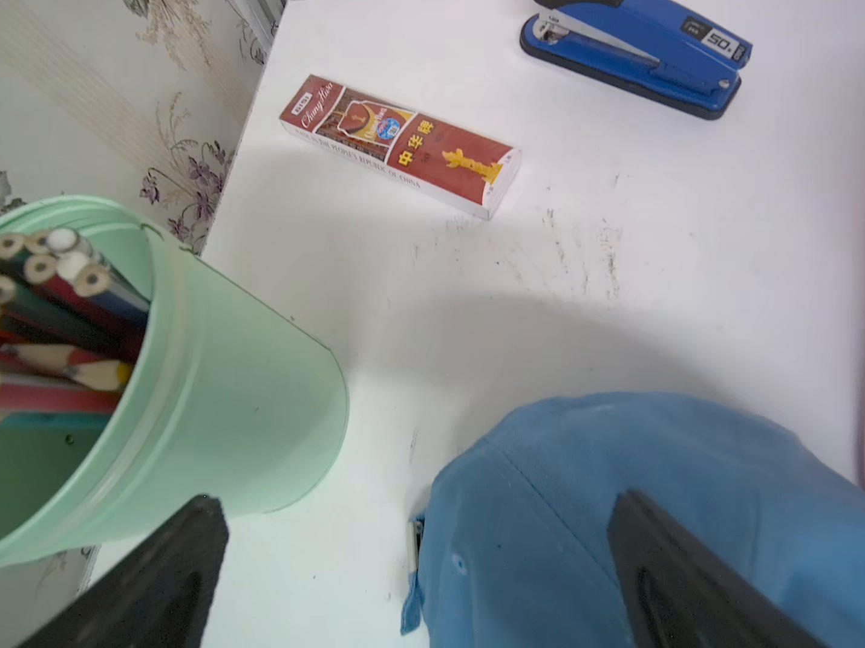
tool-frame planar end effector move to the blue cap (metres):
right 0.029, then down 0.042
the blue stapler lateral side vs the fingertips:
right
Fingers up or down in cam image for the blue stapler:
up
